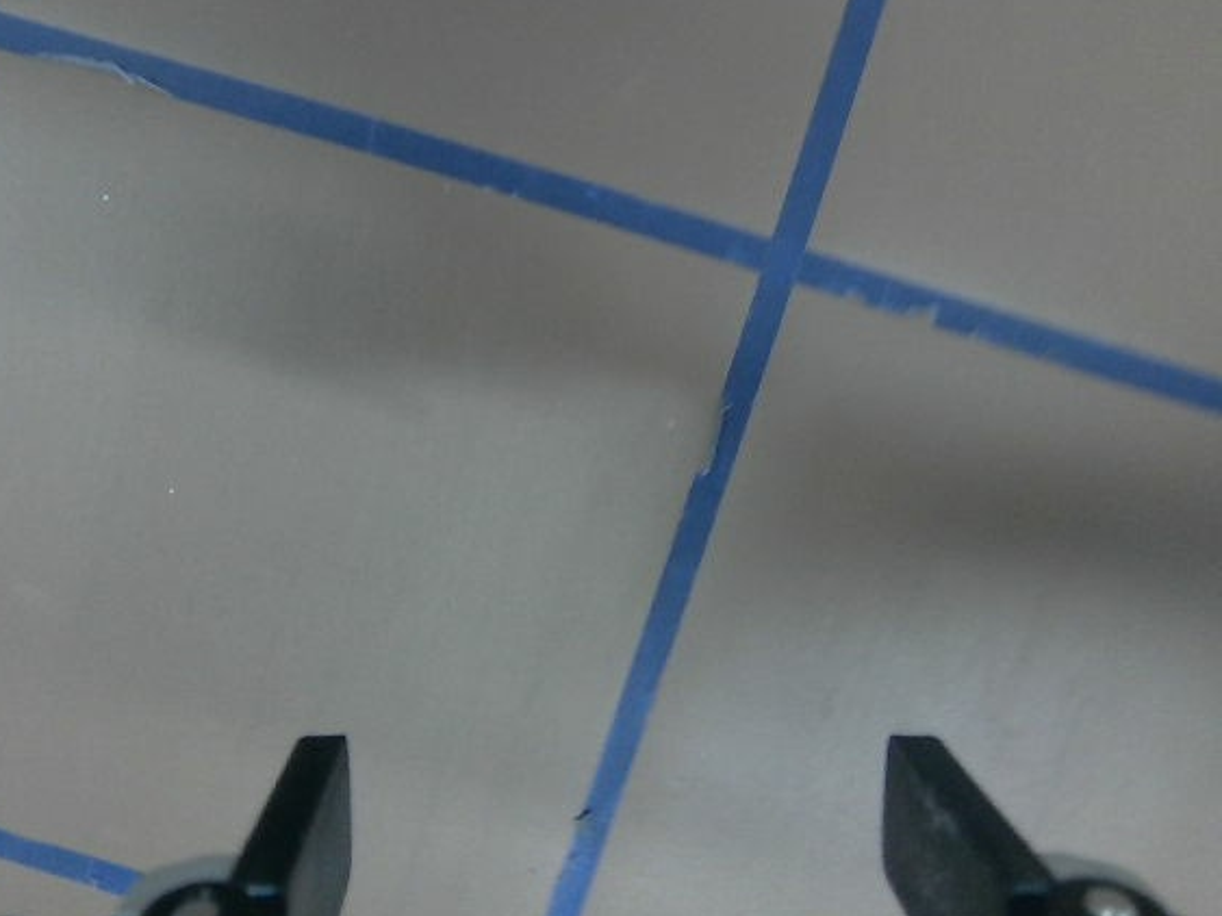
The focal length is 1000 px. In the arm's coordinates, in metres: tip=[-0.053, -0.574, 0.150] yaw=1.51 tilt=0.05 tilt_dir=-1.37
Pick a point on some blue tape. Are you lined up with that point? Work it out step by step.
Blue tape: at (109, 878)
Where the gripper would land: (596, 539)
Error right in the picture ≈ -0.159 m
Error up in the picture ≈ -0.113 m
Picture right, in the arm's axes = (cos(yaw), sin(yaw)) = (cos(1.51), sin(1.51)) = (0.061, 0.998)
Picture up, in the arm's axes = (-sin(yaw), cos(yaw)) = (-0.998, 0.061)
Move = error right × picture right + error up × picture up = -0.159 × (0.061, 0.998) + (-0.113) × (-0.998, 0.061) = (0.103, -0.166) m
Goal = tip + move = (-0.053, -0.574) + (0.103, -0.166) = (0.050, -0.740) m
Distance to move = √(0.103² + (-0.166)²) = 0.195 m
Lined up (within 0.02 m)? 0.195 ≥ 0.02, so no
